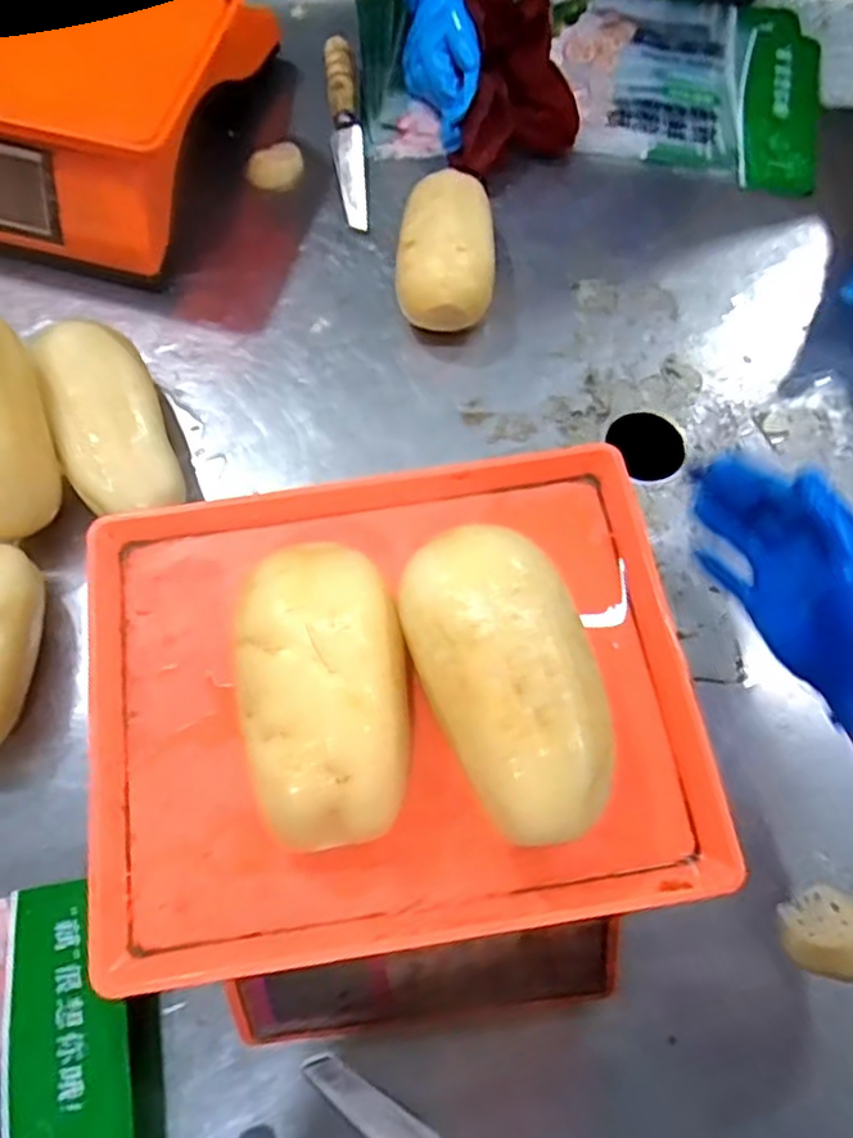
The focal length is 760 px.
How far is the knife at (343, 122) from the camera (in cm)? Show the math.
Edge pixels: (338, 35), (356, 232)
Physical size across the view ≈ 17.6 cm
Size in pixels = √((356 − 338)² + (232 − 35)²) = 198 px
Depth = focal length × physical size ÷ size in pixels = 760 × 17.6 ÷ 198 = 67.6 cm
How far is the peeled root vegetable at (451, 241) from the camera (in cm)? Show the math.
Edge pixels: (445, 168), (445, 334)
Physical size across the view ≈ 13.2 cm
Size in pixels = 334 − 168 = 166 px
Depth = focal length × physical size ÷ size in pixels = 760 × 13.2 ÷ 166 = 60.4 cm
